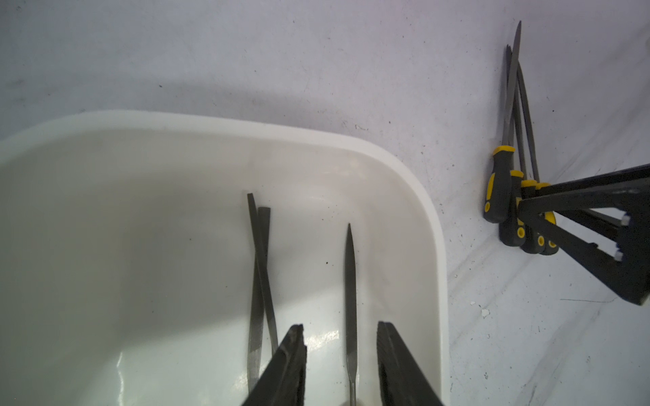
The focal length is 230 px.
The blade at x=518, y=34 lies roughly 29.8 cm from the fingertips.
